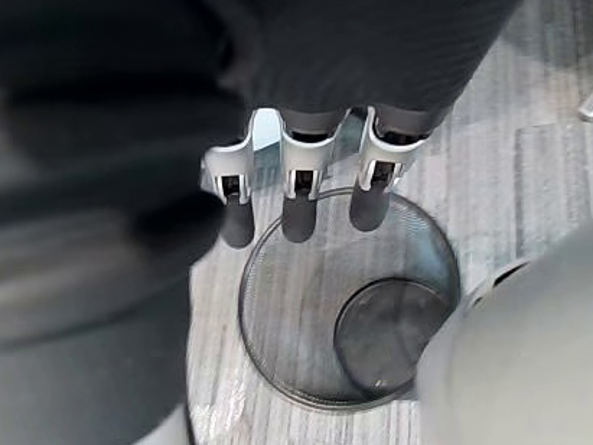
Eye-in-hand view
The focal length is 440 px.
1. how far away is pixel (x=384, y=288) from pixel (x=336, y=31)
Use centimetres. Number only.
57.5
2. how far away is pixel (x=540, y=227) from pixel (x=297, y=333)
Use centimetres. Number only.
33.6
3. how far away is pixel (x=225, y=116) from pixel (x=287, y=10)
Use centimetres. Number only.
1.7
4. Of the two, pixel (x=540, y=227) and pixel (x=468, y=20), which one is farther back?
pixel (x=540, y=227)
5. Identify the one closer to the camera: pixel (x=225, y=116) or pixel (x=297, y=333).
pixel (x=225, y=116)
6. I need to know which is nearer the camera, pixel (x=287, y=10) or pixel (x=384, y=288).
pixel (x=287, y=10)
7. camera to pixel (x=336, y=31) distance pls
Use centimetres. Number only.
7.0
